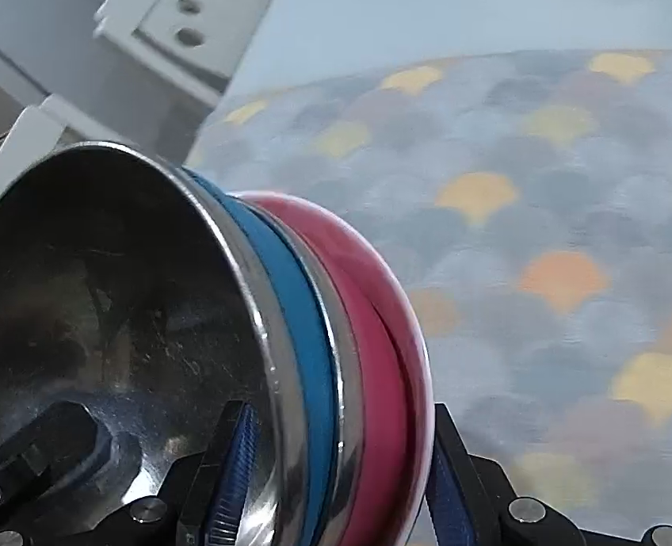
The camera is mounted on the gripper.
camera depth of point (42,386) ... 5.3 inches
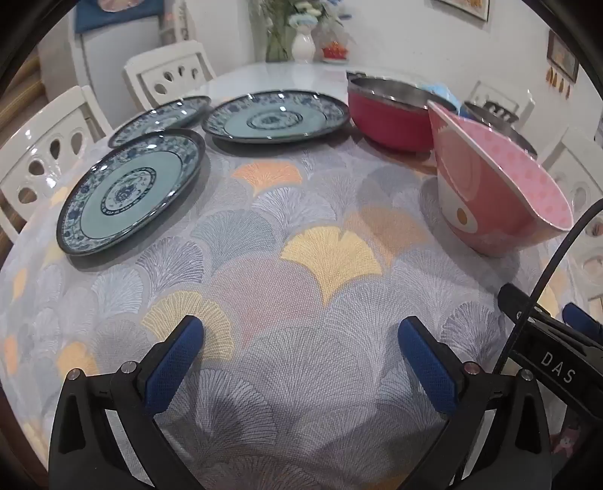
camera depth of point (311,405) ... 3.3 inches
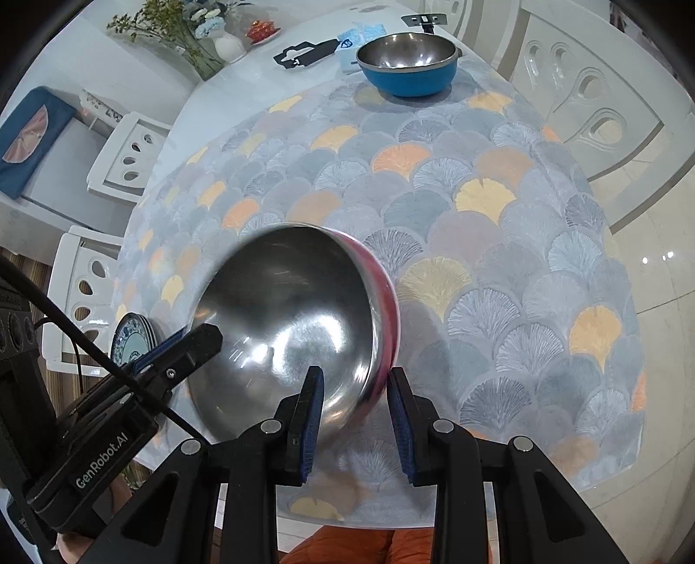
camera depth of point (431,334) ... 7.5 inches
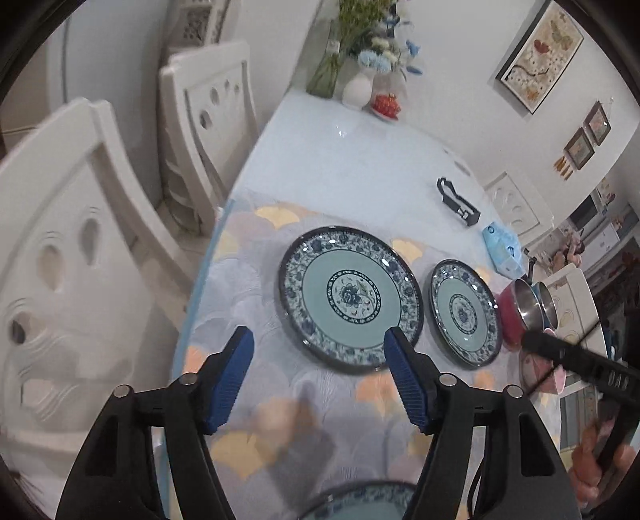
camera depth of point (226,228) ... 10.2 inches
